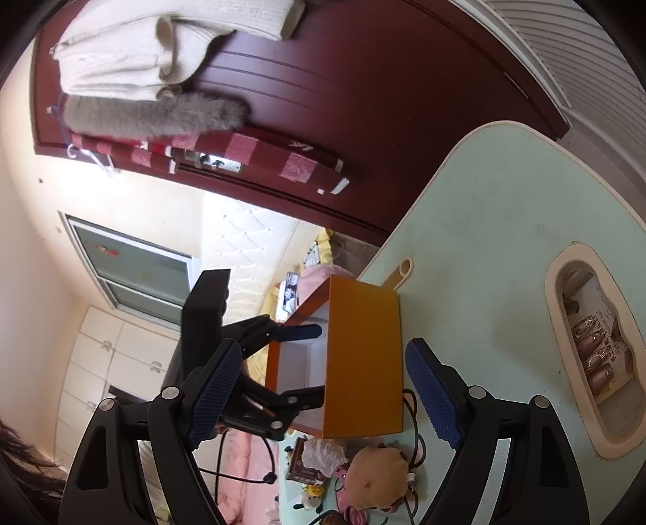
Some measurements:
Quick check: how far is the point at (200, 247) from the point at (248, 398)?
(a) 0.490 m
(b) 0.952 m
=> (b) 0.952 m
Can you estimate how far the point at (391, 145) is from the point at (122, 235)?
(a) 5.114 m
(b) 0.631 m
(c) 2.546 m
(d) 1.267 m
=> (d) 1.267 m
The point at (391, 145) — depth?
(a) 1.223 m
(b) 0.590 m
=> (b) 0.590 m
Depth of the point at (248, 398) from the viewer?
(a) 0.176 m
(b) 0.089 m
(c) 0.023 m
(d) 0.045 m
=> (a) 0.176 m
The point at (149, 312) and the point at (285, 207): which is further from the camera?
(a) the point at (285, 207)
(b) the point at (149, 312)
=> (b) the point at (149, 312)
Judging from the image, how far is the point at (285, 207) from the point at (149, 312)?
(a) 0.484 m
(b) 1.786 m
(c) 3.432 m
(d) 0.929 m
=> (b) 1.786 m
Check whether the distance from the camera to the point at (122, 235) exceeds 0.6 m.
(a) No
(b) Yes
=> (b) Yes
